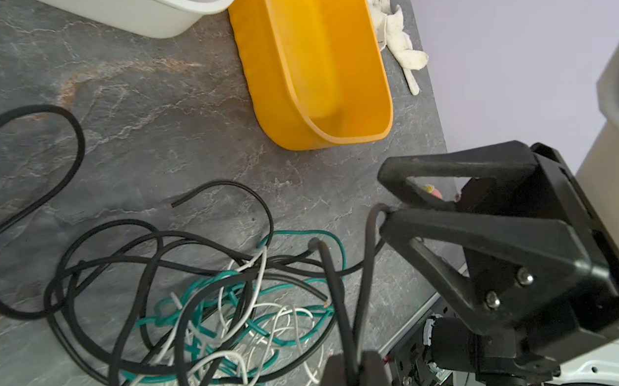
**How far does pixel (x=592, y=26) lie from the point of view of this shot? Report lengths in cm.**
50.3 cm

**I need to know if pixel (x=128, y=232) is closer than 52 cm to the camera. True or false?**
true

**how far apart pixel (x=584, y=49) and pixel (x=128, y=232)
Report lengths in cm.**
70.0 cm

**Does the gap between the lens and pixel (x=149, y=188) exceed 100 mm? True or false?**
true

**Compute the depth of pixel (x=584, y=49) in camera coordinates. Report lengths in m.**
0.514 m

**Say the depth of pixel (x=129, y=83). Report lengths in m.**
0.248 m

